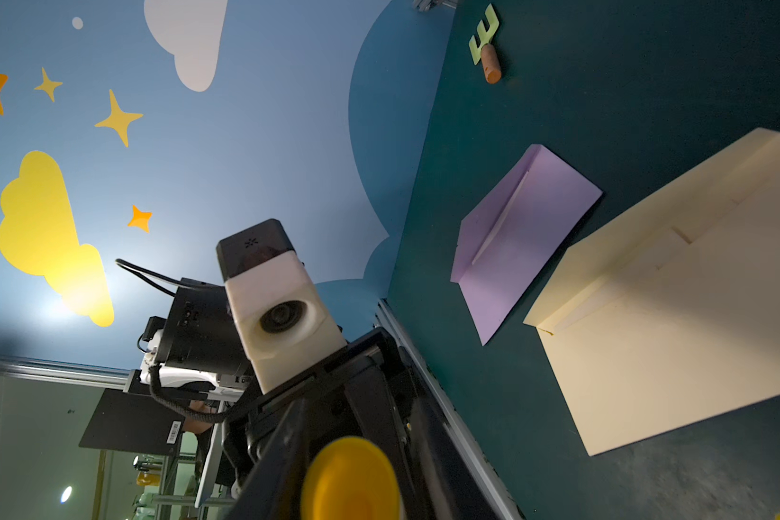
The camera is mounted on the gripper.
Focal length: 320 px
Operator: If a torch held at the camera lights two identical objects, which ends up lit more strongly, the purple envelope @ (x=526, y=235) or the cream envelope @ (x=684, y=320)?
Robot: the cream envelope
Operator: If someone blew on the cream envelope @ (x=684, y=320) from the side facing the middle of the photo, which way would it drift in the image, right or left?
Robot: right
Operator: Which side of the purple envelope @ (x=526, y=235) do I nudge, left or right, so it ends up farther from the middle of the image?
Robot: left
Operator: If only the right half of the picture were blacked out, would the cream envelope @ (x=684, y=320) be mostly blacked out too?
Robot: yes
